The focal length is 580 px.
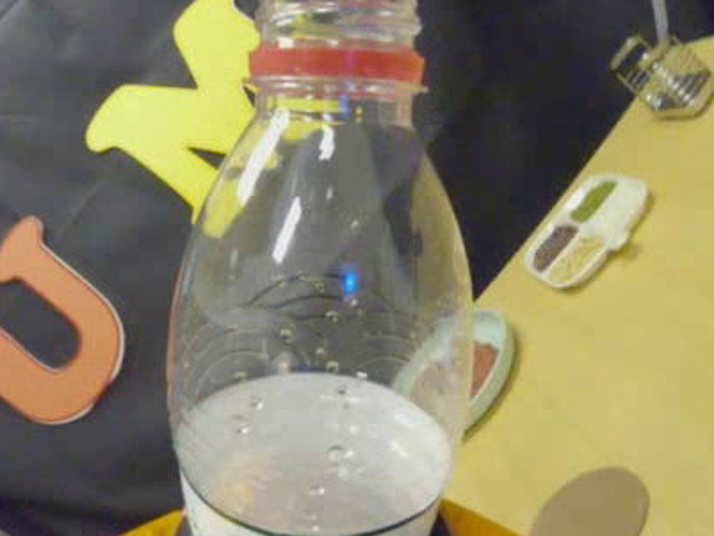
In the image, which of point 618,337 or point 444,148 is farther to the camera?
point 444,148

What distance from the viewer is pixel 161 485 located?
2.725 feet

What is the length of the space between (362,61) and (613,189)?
0.672m

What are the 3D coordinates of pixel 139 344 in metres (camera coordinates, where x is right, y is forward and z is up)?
(-0.320, 0.813, -0.129)

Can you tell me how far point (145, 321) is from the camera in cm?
81.2

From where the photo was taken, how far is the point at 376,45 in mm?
88

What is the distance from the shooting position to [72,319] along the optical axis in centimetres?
80.8

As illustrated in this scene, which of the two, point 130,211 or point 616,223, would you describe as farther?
point 130,211

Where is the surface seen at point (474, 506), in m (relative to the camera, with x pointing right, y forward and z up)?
(0.112, 0.483, -0.246)

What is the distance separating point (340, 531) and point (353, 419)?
2.6cm

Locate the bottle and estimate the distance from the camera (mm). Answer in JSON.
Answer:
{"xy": [319, 337], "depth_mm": 89}

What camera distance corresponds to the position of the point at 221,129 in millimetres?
813

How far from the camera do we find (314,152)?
91 millimetres

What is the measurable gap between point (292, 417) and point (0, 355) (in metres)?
0.915

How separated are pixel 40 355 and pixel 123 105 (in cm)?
46.5

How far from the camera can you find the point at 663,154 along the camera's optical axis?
0.653 meters

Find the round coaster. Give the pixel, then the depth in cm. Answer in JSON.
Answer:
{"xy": [586, 517], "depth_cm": 37.3}

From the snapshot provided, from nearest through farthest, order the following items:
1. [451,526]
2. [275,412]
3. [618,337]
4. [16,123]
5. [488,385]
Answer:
1. [275,412]
2. [451,526]
3. [618,337]
4. [488,385]
5. [16,123]

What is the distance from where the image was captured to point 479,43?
0.838 meters
